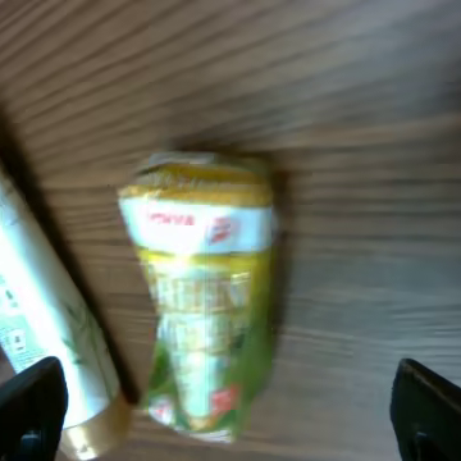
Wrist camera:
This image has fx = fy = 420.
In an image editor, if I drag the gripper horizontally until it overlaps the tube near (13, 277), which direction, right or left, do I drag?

left

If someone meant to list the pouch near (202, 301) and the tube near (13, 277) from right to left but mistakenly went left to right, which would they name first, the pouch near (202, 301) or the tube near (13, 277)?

the tube

